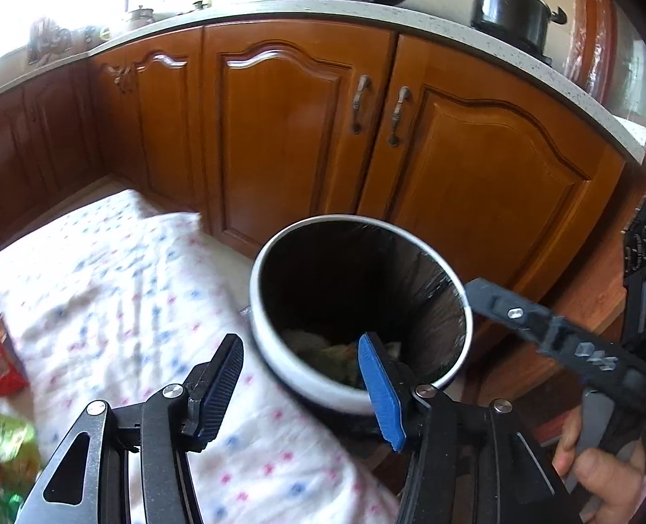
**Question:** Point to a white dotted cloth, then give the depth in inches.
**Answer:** x=110, y=297, 7.6 inches

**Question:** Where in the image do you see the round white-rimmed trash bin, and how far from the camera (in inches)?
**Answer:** x=261, y=260, 8.6 inches

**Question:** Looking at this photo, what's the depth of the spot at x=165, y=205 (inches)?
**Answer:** 36.1

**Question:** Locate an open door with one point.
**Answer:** Open door not visible

